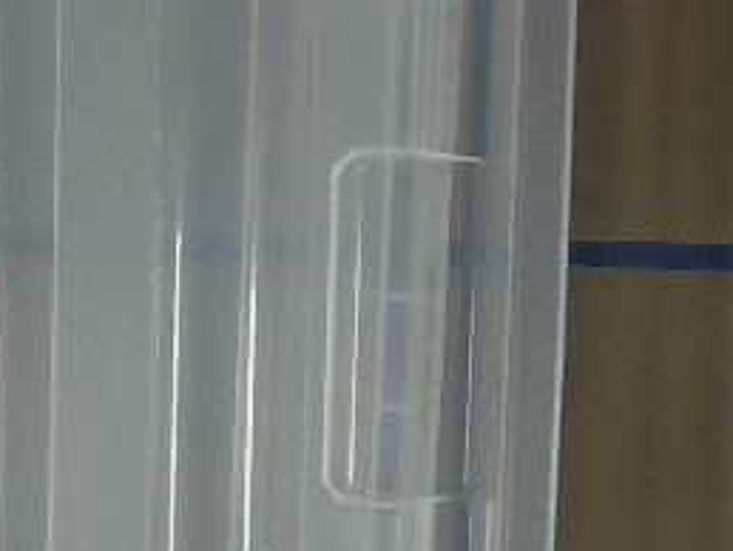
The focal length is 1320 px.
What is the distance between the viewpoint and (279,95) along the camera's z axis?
39.2 centimetres

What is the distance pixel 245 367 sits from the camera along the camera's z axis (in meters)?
0.400

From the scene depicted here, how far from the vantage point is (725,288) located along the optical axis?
0.511 meters

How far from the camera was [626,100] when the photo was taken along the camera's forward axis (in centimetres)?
50.3

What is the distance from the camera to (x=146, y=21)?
39.3 cm

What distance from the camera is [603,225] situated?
504 mm

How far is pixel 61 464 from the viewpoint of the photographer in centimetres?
39.7

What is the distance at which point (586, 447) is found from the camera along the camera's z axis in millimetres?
509

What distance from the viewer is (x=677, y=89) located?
0.504 m
